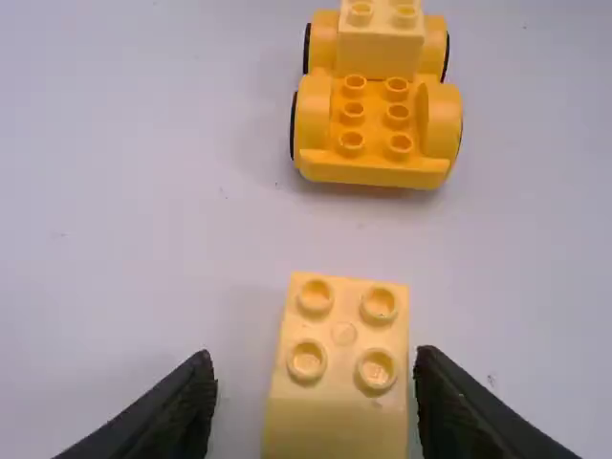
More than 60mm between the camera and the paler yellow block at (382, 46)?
Yep
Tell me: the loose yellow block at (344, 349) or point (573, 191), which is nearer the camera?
loose yellow block at (344, 349)
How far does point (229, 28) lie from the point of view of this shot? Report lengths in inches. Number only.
8.2
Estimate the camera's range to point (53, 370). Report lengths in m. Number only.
0.108
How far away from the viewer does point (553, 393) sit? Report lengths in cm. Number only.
10.5
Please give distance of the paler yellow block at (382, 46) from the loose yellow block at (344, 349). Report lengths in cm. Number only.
11.2
